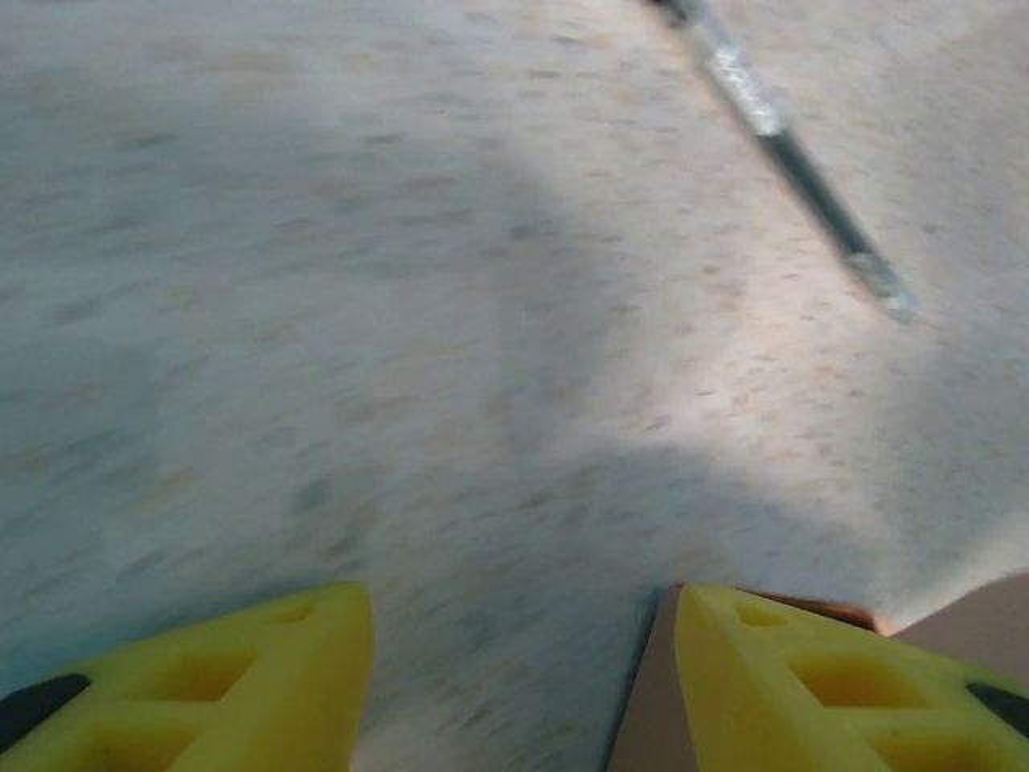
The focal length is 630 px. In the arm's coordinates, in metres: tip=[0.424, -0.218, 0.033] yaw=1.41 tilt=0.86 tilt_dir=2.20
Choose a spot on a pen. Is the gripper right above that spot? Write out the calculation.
Pen: pixel (727, 65)
Going straight down, the gripper lands at: (452, 591)
Gap right in the image ≈ 0.072 m
Gap up in the image ≈ 0.119 m
Image right, in the arm's axes = (cos(yaw), sin(yaw)) = (cos(1.41), sin(1.41)) = (0.160, 0.987)
Image up, in the arm's axes = (-sin(yaw), cos(yaw)) = (-0.987, 0.160)
Move = gap right * image right + gap up * image up = 0.072 * (0.160, 0.987) + 0.119 * (-0.987, 0.160) = (-0.106, 0.090) m
Target = tip + move = (0.424, -0.218) + (-0.106, 0.090) = (0.318, -0.128) m
Distance to move = sqrt((-0.106)^2 + 0.090^2) = 0.139 m
Lined up (within 0.02 m)? 0.139 >= 0.02, so no
